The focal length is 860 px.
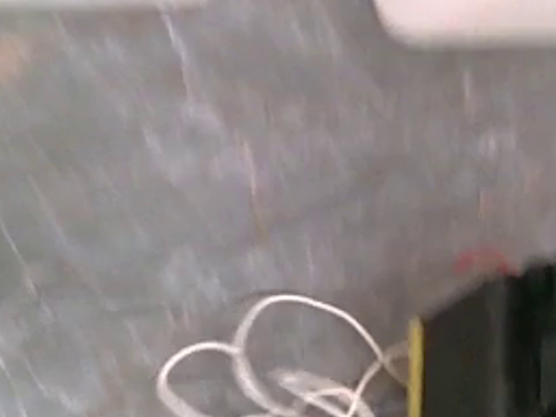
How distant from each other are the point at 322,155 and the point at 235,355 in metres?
0.088

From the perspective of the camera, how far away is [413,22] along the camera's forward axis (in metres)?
0.346

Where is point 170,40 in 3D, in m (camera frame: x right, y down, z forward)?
(-0.037, -0.059, 0.310)

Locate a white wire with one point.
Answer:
[261,387]

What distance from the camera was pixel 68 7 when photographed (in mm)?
296

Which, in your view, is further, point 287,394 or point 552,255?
point 552,255

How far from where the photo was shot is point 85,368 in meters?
0.251

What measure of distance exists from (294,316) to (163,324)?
1.84 inches

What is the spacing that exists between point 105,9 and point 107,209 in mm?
74

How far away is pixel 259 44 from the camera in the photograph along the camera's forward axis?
32.9 centimetres

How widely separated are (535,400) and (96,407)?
0.407 ft

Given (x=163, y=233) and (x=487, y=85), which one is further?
(x=487, y=85)

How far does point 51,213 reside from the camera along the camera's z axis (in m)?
0.265

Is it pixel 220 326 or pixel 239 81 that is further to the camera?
pixel 239 81

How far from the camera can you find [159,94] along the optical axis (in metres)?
0.299

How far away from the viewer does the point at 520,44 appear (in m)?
0.405

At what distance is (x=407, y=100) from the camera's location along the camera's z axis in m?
0.354

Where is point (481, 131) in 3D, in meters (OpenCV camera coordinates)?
(0.089, -0.034, 0.369)
